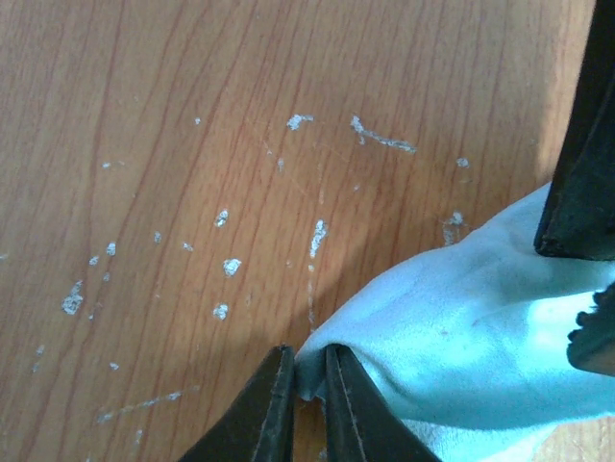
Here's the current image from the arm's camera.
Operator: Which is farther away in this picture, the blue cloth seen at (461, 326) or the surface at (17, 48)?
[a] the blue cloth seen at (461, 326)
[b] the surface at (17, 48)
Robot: [b]
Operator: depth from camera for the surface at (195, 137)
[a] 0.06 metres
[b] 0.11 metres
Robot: [b]
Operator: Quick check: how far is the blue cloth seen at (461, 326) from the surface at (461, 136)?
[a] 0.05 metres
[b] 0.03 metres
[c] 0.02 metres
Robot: [a]
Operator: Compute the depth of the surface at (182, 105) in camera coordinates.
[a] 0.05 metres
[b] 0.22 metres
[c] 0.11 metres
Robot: [c]
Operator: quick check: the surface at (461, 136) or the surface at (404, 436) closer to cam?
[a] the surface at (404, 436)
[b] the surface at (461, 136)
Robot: [a]
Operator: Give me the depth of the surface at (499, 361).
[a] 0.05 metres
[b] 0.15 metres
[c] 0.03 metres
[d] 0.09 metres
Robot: [d]
